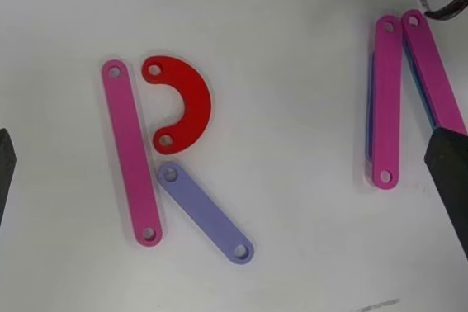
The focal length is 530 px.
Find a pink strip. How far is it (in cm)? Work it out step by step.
Location: (114, 70)
Edge pixels: (113, 60), (151, 246)
Span in pixels = sqrt((151 - 113)^2 + (246 - 60)^2) = 190 px
Real span ≈ 13.0 cm
Depth = focal length * real span / span in pixels = 530 * 13.0 / 190 = 36.3 cm
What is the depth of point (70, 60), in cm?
36.7
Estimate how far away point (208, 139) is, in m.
0.375
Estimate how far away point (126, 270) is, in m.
0.354
